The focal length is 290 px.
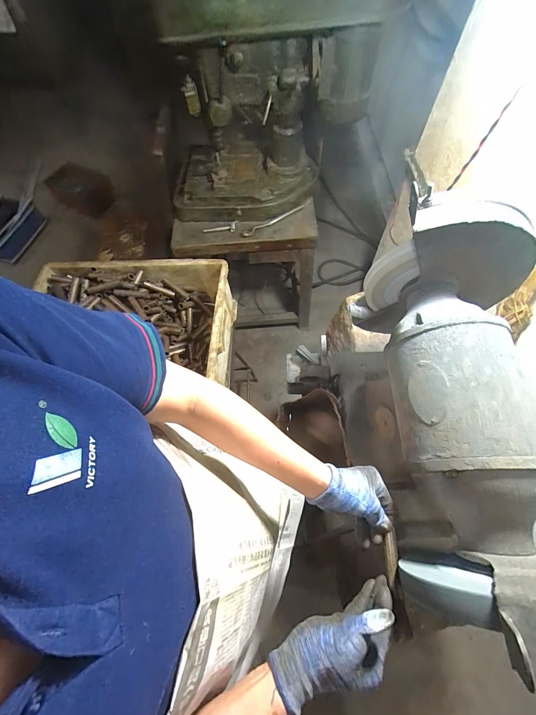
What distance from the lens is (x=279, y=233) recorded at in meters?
1.036

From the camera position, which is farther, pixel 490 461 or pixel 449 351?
pixel 449 351

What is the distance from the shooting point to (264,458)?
37.1cm

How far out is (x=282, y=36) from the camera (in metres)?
0.722

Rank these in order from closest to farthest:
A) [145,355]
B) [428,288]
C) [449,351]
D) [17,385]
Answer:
[17,385] < [145,355] < [449,351] < [428,288]

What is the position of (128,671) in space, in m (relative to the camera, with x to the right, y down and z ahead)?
(-0.085, 0.191, 0.179)

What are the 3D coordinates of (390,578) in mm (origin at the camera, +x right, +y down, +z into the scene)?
(153, 277, 368)

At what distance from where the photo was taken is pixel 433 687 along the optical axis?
3.203ft

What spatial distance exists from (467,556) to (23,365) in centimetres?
45.0

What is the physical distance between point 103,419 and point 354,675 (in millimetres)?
341

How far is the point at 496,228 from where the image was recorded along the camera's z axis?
0.365m

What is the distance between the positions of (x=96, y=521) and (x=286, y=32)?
102.5 centimetres

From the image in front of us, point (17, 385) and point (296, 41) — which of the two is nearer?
point (17, 385)

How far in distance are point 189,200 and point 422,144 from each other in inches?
29.65

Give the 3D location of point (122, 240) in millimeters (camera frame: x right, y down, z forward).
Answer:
(-656, -526, 1324)

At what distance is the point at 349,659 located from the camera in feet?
0.940

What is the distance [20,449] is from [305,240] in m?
0.999

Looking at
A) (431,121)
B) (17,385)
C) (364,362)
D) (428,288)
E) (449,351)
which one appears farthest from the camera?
(431,121)

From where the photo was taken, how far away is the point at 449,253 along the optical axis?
1.358ft

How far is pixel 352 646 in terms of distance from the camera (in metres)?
0.289

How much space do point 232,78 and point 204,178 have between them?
0.301 meters

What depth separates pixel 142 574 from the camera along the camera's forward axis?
0.210 meters

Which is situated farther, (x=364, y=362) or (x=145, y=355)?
(x=364, y=362)
